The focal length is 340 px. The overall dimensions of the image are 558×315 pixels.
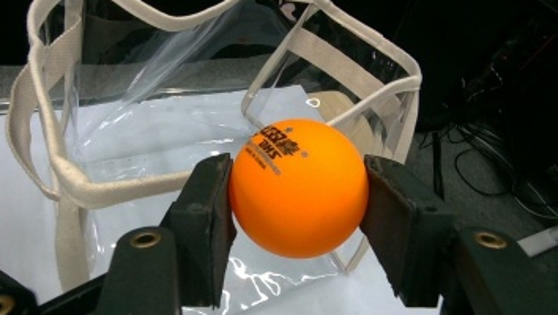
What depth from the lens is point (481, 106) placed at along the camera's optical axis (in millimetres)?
1711

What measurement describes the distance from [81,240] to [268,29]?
26.0cm

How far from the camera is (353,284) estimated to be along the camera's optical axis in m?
0.353

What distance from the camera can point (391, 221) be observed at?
0.075 m

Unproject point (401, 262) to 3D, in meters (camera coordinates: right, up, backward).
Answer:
(0.025, -0.022, -0.072)

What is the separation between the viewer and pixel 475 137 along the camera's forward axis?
1.713 metres

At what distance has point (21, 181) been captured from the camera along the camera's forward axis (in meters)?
0.320

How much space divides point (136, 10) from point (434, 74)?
56.28 inches

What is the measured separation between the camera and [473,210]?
1.402 m

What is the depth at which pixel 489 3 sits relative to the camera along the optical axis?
1191mm

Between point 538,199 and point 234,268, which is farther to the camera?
point 538,199

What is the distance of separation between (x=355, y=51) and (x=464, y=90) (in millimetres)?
1509

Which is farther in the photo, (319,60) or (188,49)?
(319,60)

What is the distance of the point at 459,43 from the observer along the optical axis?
131.2 cm

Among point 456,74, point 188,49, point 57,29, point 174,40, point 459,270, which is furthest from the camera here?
point 456,74

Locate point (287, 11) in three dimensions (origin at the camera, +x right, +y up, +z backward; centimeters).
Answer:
(0.8, 13.5, -31.8)

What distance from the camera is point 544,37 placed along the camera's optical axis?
1.504m

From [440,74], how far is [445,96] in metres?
0.128

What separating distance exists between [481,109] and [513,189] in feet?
1.400

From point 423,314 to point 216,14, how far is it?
0.345 metres

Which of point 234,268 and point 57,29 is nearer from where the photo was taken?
point 57,29

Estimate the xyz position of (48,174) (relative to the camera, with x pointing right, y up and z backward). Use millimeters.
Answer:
(-231, -17, -333)

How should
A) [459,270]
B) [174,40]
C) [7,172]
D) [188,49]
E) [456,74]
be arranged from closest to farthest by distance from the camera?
[459,270] < [174,40] < [188,49] < [7,172] < [456,74]
